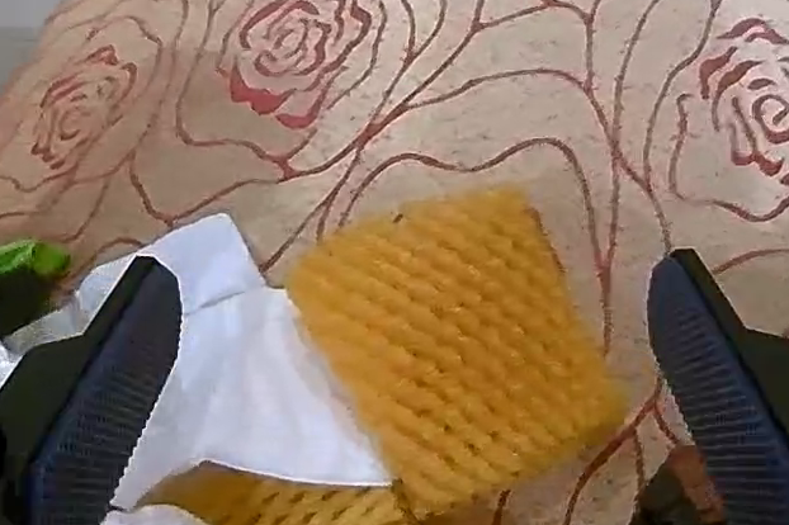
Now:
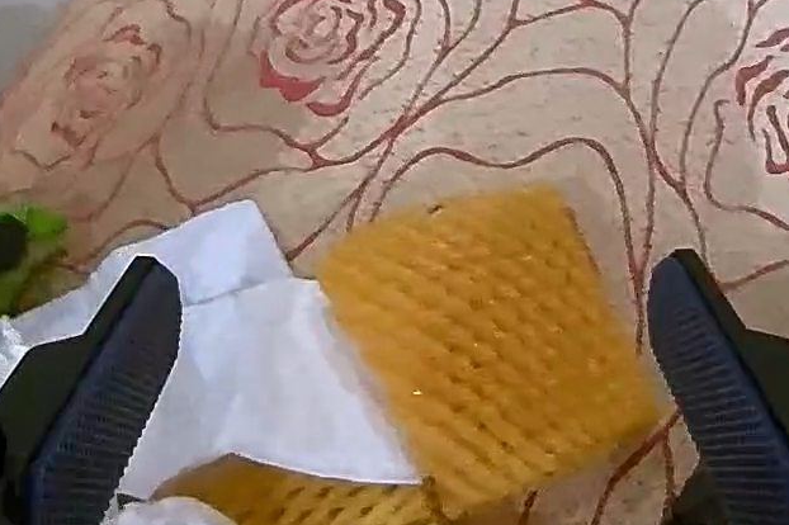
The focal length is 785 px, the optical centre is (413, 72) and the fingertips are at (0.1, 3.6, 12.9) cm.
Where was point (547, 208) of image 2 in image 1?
[511, 210]
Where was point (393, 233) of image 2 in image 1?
[361, 242]
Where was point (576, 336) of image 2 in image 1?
[540, 338]
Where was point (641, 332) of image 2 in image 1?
[612, 332]
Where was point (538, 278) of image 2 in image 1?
[502, 281]
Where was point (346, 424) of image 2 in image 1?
[318, 430]
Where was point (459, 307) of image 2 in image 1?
[423, 313]
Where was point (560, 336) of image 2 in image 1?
[523, 339]
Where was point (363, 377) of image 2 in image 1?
[333, 385]
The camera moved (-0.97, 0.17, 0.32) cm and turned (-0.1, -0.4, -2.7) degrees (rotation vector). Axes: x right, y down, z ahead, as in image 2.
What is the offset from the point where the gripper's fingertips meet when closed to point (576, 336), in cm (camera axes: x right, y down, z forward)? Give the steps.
In image 1: (540, 338)
Lens distortion: too large to triangulate
Estimated depth: about 17.1 cm
Right of the camera: about 3.8 cm
Down from the camera: about 6.1 cm
From the fingertips = (right, down, depth) - fingertips = (3.8, 6.1, 17.1) - (0.1, 3.6, 12.9) = (3.7, 2.5, 4.2) cm
Between the fingers? no
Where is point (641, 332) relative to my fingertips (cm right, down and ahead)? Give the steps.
In image 1: (612, 332)
Lens distortion: too large to triangulate
Estimated depth: about 18.7 cm
Right of the camera: about 5.8 cm
Down from the camera: about 6.7 cm
From the fingertips = (right, down, depth) - fingertips = (5.8, 6.7, 18.7) - (0.1, 3.6, 12.9) = (5.7, 3.1, 5.8) cm
Between the fingers? no
